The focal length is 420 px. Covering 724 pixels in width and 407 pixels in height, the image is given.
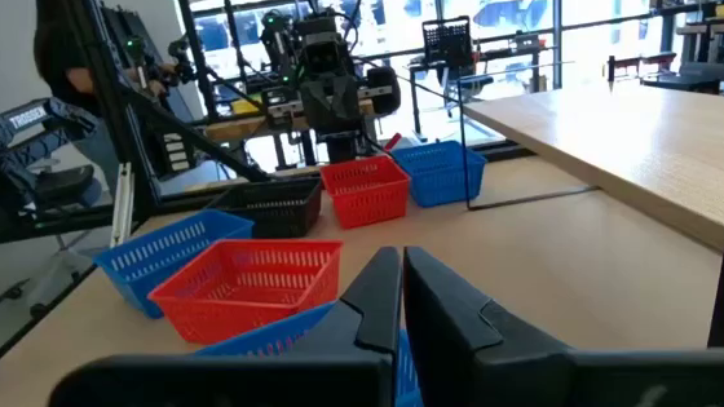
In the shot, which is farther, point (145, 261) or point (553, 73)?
point (553, 73)

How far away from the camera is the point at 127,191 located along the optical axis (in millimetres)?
664

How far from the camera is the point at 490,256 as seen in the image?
455 millimetres

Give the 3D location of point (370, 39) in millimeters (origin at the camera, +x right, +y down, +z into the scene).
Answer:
(56, -1058, 2707)

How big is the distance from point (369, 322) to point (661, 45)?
3832mm

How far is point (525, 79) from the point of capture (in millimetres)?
2864

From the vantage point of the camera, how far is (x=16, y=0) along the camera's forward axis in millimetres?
1700

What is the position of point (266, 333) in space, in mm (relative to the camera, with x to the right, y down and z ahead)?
(-67, 93, 302)

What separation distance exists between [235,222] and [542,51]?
2875 millimetres

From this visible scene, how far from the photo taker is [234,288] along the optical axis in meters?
0.472

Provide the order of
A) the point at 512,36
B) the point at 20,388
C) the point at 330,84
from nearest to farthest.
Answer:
1. the point at 20,388
2. the point at 330,84
3. the point at 512,36

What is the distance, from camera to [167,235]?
0.509 metres

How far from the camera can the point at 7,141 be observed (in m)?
0.616

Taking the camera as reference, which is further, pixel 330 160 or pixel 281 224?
pixel 330 160

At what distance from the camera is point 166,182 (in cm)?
78.7

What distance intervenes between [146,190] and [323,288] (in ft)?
1.592

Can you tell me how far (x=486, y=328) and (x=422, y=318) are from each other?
0.065 feet

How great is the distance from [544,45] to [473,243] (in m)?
2.838

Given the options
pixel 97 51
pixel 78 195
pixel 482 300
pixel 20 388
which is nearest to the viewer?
pixel 482 300

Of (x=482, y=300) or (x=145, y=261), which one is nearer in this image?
(x=482, y=300)

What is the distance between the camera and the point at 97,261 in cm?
46.1

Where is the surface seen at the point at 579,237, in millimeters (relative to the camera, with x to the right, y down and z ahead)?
(244, 38, 463)

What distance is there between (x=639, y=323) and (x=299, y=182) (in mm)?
477
